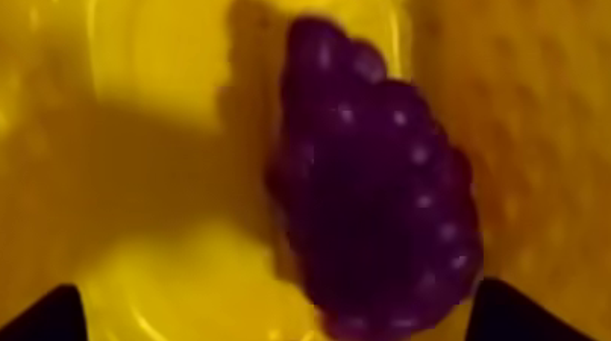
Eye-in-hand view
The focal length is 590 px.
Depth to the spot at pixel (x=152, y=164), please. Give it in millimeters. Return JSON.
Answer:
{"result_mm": 219}
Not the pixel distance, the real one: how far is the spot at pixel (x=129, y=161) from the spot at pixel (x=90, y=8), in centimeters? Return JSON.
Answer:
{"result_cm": 6.0}
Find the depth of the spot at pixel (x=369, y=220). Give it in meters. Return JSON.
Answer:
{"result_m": 0.185}
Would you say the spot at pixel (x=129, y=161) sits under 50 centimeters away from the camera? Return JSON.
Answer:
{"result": true}
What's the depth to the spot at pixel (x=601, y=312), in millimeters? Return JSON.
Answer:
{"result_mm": 142}
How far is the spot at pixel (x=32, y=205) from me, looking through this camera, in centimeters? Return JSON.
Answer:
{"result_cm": 18.3}
